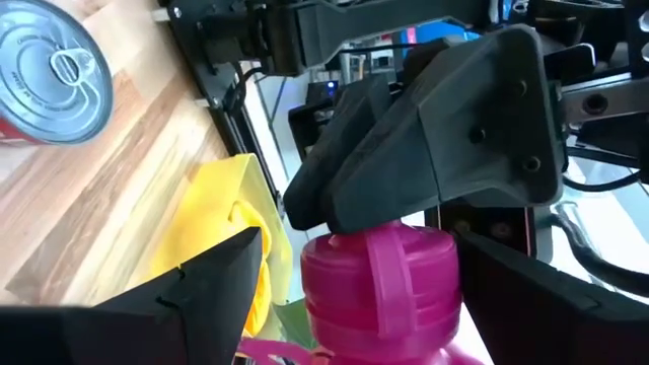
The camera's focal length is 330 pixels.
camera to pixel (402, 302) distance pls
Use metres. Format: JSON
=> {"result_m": 0.077}
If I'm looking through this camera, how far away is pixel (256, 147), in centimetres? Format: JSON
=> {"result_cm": 56.0}
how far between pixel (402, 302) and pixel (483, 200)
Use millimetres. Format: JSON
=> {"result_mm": 67}
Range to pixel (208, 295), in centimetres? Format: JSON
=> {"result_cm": 7.0}
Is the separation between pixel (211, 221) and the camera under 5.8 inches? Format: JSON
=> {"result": false}
